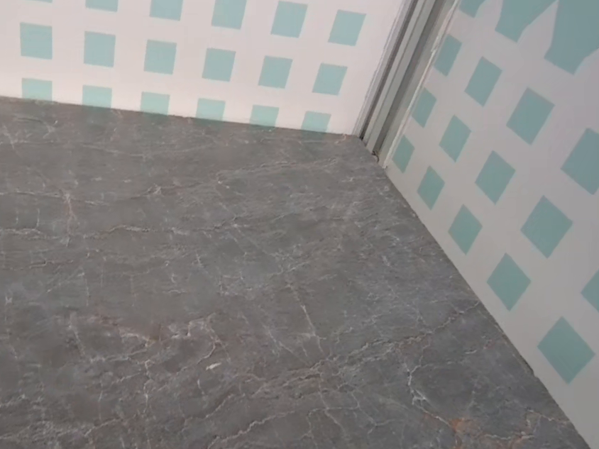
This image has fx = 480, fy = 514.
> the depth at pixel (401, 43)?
501 millimeters
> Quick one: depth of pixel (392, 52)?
514 millimeters
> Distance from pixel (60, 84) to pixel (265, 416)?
368 millimeters
